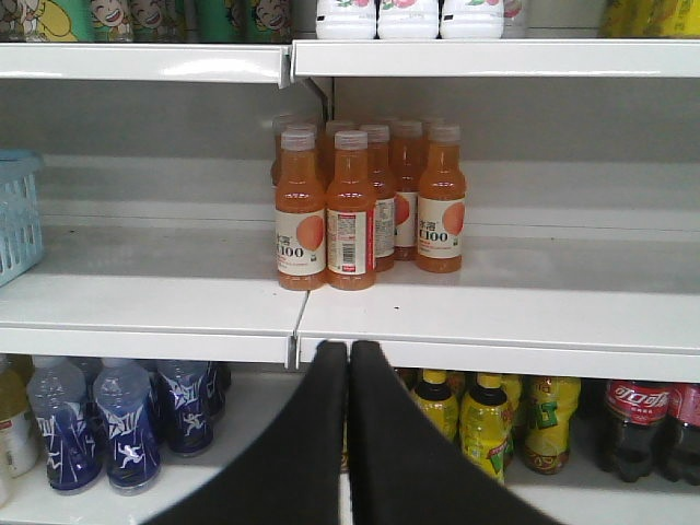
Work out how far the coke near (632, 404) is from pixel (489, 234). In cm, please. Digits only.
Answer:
31.6
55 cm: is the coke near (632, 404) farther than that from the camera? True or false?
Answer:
true
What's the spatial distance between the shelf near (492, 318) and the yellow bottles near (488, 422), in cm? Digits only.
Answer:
14.9
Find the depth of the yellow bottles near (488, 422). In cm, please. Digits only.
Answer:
68.2
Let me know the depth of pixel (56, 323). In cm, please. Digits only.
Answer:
61.4
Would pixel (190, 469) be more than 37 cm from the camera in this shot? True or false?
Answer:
true
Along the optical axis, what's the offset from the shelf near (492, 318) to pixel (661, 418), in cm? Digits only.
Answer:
12.0
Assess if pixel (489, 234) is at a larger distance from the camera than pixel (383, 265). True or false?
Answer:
true
